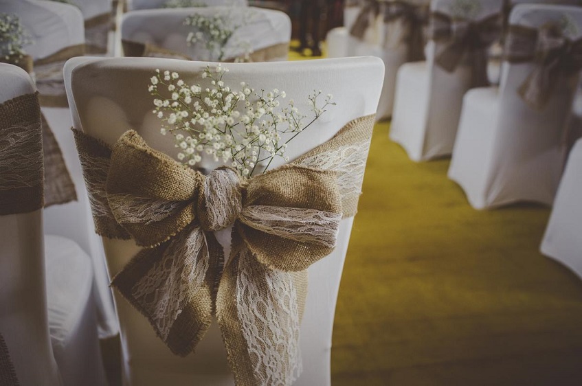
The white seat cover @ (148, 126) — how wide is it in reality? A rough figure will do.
43 cm
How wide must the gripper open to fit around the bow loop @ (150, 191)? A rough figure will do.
14 cm
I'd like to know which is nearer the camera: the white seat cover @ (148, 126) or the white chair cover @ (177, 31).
The white seat cover
